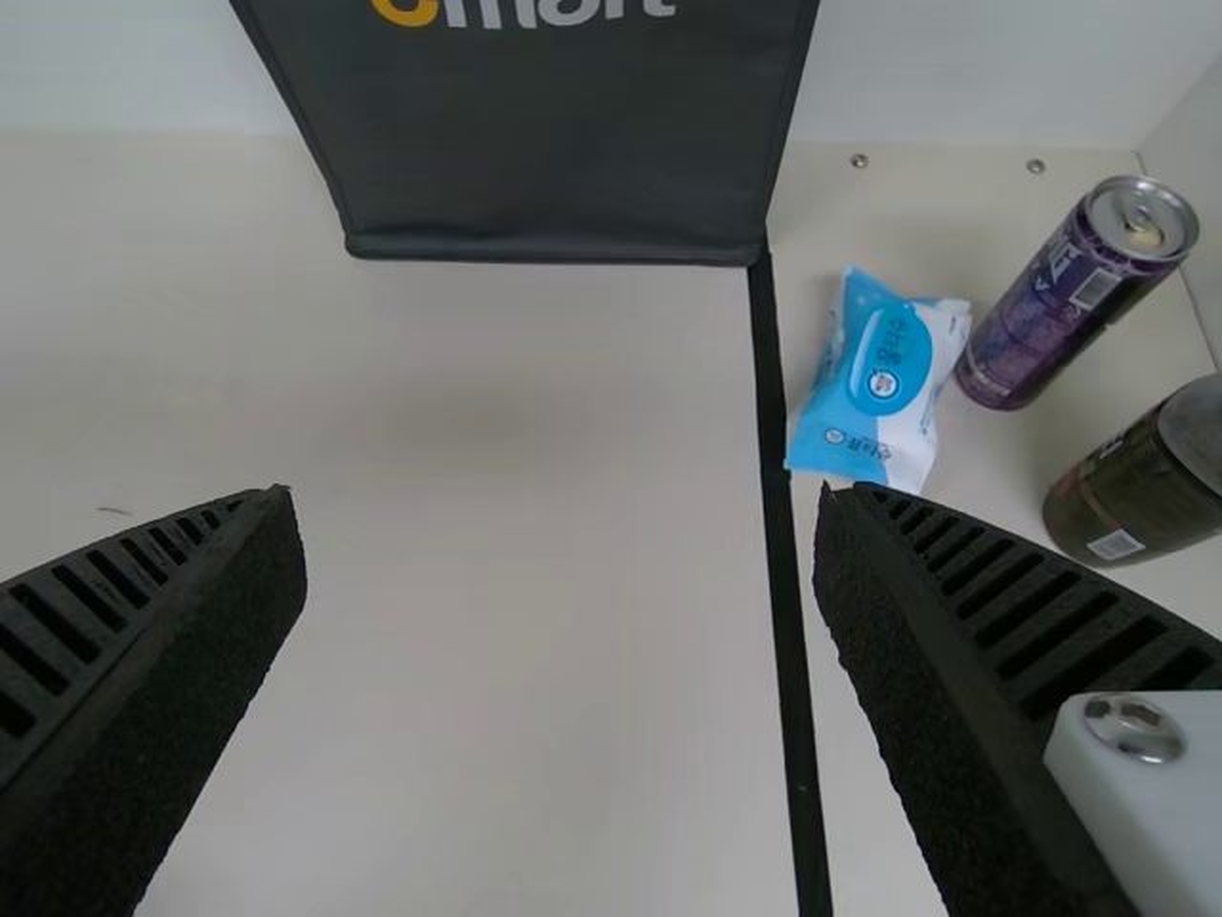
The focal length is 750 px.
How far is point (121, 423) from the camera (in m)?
0.488
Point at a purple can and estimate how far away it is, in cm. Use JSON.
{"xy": [1056, 302], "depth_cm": 41.5}
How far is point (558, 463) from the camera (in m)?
0.481
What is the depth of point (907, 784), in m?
0.082
